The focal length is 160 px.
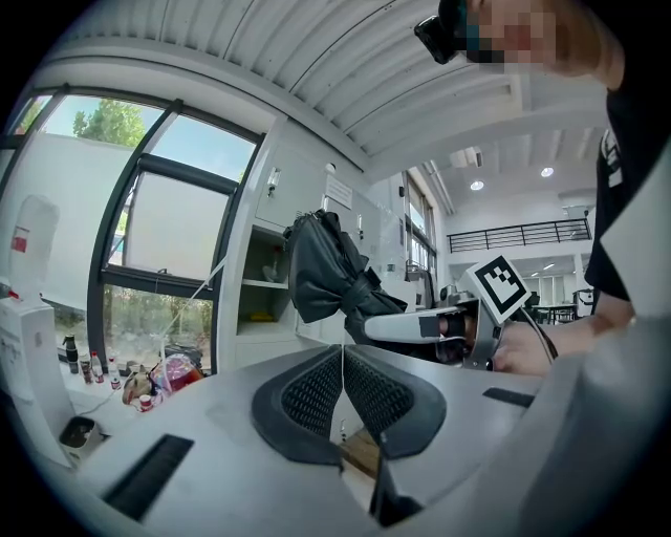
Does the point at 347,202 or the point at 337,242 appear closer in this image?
the point at 337,242

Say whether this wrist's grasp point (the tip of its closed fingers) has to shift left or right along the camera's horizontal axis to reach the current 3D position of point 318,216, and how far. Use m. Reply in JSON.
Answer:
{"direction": "left", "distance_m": 0.036}

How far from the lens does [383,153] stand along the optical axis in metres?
1.669

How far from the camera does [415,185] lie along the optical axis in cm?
438.7

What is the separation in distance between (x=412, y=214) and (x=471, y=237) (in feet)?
10.847

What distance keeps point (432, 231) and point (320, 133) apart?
17.371 ft

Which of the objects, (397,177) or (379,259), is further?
(397,177)

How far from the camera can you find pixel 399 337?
14.5 cm

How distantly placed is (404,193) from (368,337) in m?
3.054

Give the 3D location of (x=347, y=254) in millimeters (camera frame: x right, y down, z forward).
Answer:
(12, -16, 193)

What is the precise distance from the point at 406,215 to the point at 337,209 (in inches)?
119.17

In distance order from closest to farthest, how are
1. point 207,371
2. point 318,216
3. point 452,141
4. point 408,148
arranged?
point 318,216 < point 207,371 < point 452,141 < point 408,148

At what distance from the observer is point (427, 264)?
431.7 cm

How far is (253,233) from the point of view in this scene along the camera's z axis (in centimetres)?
63.8

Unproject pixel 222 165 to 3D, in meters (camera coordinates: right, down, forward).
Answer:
(-0.982, -0.878, 1.036)

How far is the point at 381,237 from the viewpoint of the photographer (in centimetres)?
117.8

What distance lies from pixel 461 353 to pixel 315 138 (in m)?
1.898

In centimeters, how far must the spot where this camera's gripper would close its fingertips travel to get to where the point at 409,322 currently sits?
7.2

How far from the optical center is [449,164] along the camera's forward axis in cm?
366.2

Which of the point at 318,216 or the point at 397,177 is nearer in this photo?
the point at 318,216

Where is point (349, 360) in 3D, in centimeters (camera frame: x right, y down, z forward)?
(0.8, 6.1, 9.6)

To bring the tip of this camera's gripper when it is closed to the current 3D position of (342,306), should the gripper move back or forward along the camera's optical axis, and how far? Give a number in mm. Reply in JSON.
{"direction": "forward", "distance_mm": 84}

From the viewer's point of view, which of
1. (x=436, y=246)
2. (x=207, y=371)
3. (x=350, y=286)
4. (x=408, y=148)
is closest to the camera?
(x=350, y=286)

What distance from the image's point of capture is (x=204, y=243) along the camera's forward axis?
96.7cm

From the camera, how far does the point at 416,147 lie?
1319 millimetres

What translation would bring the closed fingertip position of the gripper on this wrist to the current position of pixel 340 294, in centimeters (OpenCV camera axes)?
(-0.5, -2.1, 7.9)

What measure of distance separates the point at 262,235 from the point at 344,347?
26.96 inches
